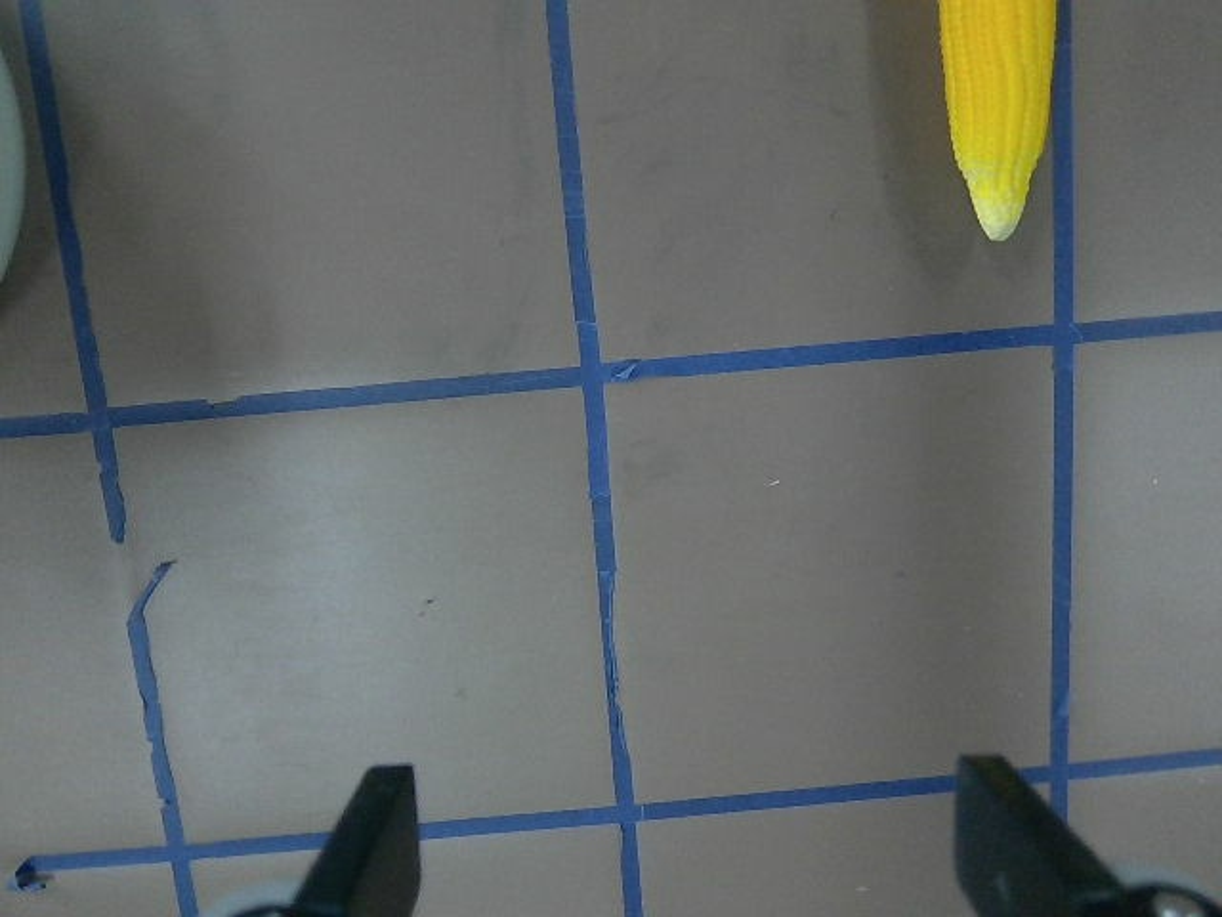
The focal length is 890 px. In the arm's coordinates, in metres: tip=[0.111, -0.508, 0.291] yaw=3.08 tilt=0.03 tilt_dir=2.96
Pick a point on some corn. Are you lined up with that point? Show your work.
Corn: at (995, 39)
Spot straight below the gripper: (626, 513)
Error right in the image ~ 0.161 m
Error up in the image ~ 0.211 m
Image right, in the arm's axes = (cos(yaw), sin(yaw)) = (cos(3.08), sin(3.08)) = (-0.998, 0.062)
Image up, in the arm's axes = (-sin(yaw), cos(yaw)) = (-0.062, -0.998)
Move = error right * image right + error up * image up = 0.161 * (-0.998, 0.062) + 0.211 * (-0.062, -0.998) = (-0.174, -0.201) m
Goal = tip + move = (0.111, -0.508) + (-0.174, -0.201) = (-0.063, -0.709) m
Length of the move = sqrt((-0.174)**2 + (-0.201)**2) = 0.266 m
Lined up (within 0.02 m)? 0.266 >= 0.02, so no
